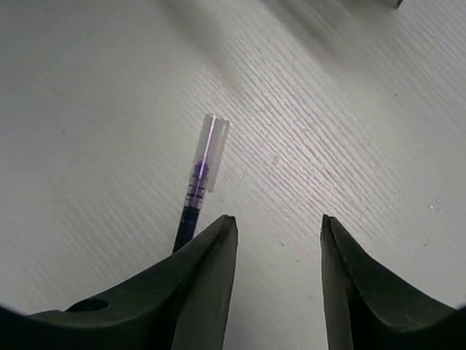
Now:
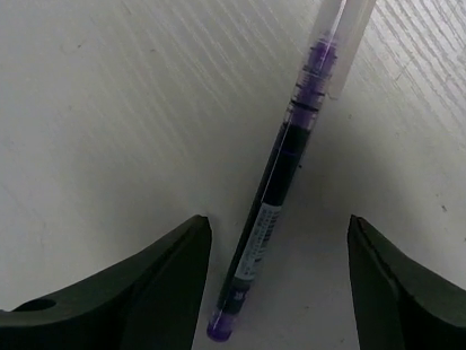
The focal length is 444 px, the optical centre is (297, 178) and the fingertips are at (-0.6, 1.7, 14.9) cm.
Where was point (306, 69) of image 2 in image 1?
[193, 176]
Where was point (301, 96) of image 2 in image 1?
[193, 190]
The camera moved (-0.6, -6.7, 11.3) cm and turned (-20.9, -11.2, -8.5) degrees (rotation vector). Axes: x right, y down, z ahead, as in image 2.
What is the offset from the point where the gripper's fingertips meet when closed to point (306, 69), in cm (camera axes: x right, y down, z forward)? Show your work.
Same point in image 1: (193, 176)
Lens distortion: small
Without the rotation = (193, 176) rotated by (20.9, 11.2, 8.5) degrees = (292, -1)
Parallax in y = -1 - 69 = -70 px
Pixels from centre = -1 - 178 = -179 px
Depth = (focal length * move down - pixels from centre * move ahead) / parallax = (444 * (-6.7) - (-179) * 11.3) / (-70) = (-2974.8 - (-2022.7)) / (-70) = -952.1 / (-70) = 13.6 cm
Right of the camera = (x - centre x) * depth / focal length = (306 - 297) * 13.6 / 444 = 0.3 cm
Down from the camera = (y - centre y) * depth / focal length = (69 - 178) * 13.6 / 444 = -3.3 cm
From the fingertips = (right, down, depth) - fingertips = (0.3, -3.3, 13.6) - (-0.6, 1.7, 14.9) = (0.9, -5.0, -1.3) cm
Would the fingertips close on that exact spot? no
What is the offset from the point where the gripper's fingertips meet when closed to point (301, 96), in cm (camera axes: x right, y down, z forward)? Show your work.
Same point in image 1: (193, 190)
Lens distortion: small
Without the rotation = (193, 190) rotated by (20.9, 11.2, 8.5) degrees = (290, 14)
Parallax in y = 14 - 96 = -82 px
Pixels from centre = 14 - 178 = -164 px
Depth = (focal length * move down - pixels from centre * move ahead) / parallax = (444 * (-6.7) - (-164) * 11.3) / (-82) = (-2974.8 - (-1853.2)) / (-82) = -1121.6 / (-82) = 13.7 cm
Right of the camera = (x - centre x) * depth / focal length = (301 - 297) * 13.7 / 444 = 0.1 cm
Down from the camera = (y - centre y) * depth / focal length = (96 - 178) * 13.7 / 444 = -2.5 cm
From the fingertips = (right, down, depth) - fingertips = (0.1, -2.5, 13.7) - (-0.6, 1.7, 14.9) = (0.7, -4.2, -1.2) cm
Would the fingertips close on that exact spot? no
